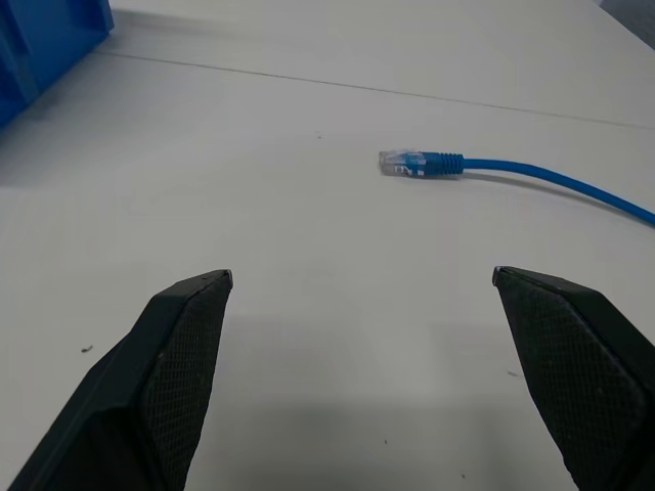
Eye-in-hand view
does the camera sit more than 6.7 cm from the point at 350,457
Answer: yes
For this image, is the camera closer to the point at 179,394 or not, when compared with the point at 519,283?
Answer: yes
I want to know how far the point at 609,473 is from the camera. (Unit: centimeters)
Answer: approximately 6.3 cm
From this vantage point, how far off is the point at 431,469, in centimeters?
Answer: approximately 11.2 cm
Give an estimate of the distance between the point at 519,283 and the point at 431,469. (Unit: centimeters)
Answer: approximately 5.9 cm
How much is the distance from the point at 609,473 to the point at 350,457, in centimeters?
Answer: approximately 6.6 cm
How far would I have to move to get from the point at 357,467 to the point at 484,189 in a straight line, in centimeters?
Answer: approximately 15.6 cm
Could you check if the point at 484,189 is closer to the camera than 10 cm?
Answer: no
